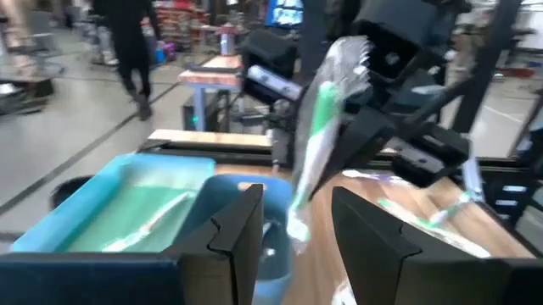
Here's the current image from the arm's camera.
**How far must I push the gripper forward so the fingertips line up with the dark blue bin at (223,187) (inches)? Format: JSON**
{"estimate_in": 12.4}

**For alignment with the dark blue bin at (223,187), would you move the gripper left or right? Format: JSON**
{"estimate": "left"}

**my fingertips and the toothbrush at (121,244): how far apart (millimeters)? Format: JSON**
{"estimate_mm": 379}

